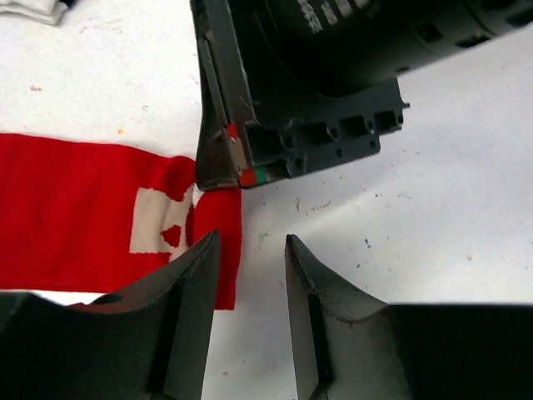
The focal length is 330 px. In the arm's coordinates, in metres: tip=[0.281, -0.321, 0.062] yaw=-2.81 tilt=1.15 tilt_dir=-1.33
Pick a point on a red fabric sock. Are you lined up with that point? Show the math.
Red fabric sock: pixel (97, 216)
Spot straight below the gripper: (241, 250)
Offset right in the image: about -0.081 m
Offset up in the image: about 0.015 m
Image right, in the arm's axes = (cos(yaw), sin(yaw)) = (cos(-2.81), sin(-2.81)) = (-0.946, -0.326)
Image up, in the arm's axes = (-sin(yaw), cos(yaw)) = (0.326, -0.946)
Move = offset right * image right + offset up * image up = -0.081 * (-0.946, -0.326) + 0.015 * (0.326, -0.946) = (0.082, 0.012) m
Target = tip + move = (0.281, -0.321) + (0.082, 0.012) = (0.363, -0.309) m
Distance to move = sqrt(0.082^2 + 0.012^2) = 0.083 m
Lined up (within 0.02 m)? 0.083 >= 0.02, so no
